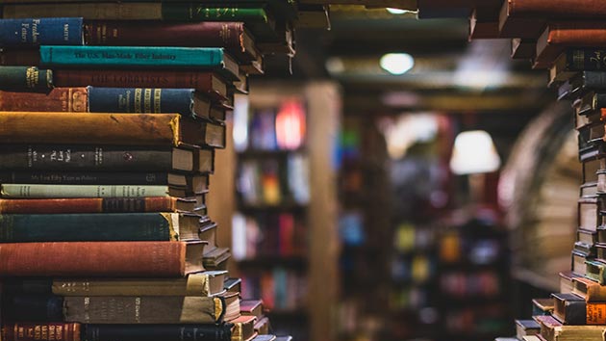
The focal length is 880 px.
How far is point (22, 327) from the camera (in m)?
1.043
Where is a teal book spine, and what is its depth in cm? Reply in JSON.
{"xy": [131, 57], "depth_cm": 103.8}
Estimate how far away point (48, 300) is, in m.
1.041
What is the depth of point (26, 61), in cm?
105.9
